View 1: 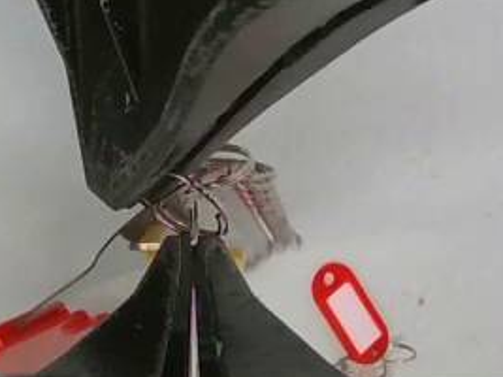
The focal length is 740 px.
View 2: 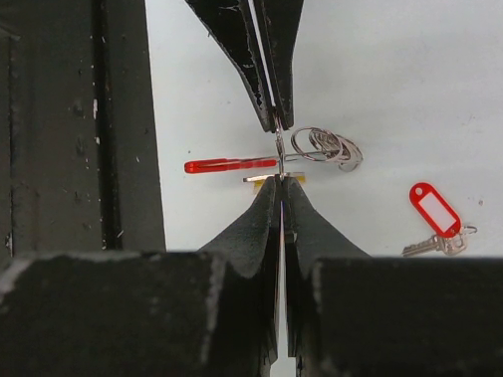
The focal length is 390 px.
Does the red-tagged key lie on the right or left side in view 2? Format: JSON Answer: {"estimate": "right"}
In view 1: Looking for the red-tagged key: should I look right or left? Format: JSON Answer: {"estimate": "right"}
